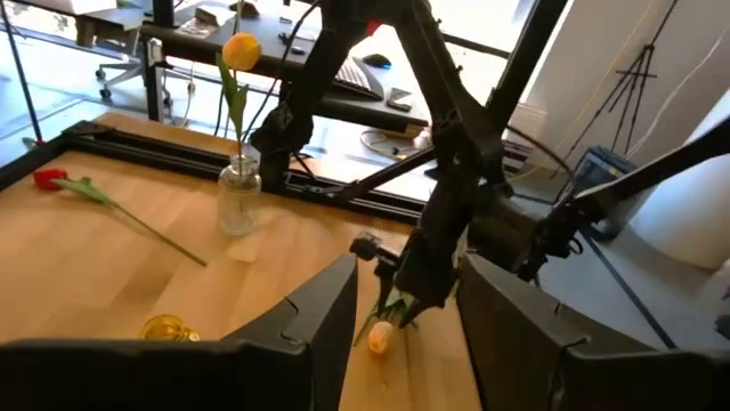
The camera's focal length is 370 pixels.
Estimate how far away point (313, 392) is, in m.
0.062
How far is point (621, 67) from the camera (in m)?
3.136
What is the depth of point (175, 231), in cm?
57.2
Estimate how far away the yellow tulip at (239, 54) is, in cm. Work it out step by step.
Physical size ≈ 4.3 cm
Endpoints: (228, 66), (254, 39)
Apparent size = √((254 - 228)² + (66 - 39)²) = 37 px
Depth = focal length · physical size / apparent size = 370 · 4.3 / 37 = 43.0 cm
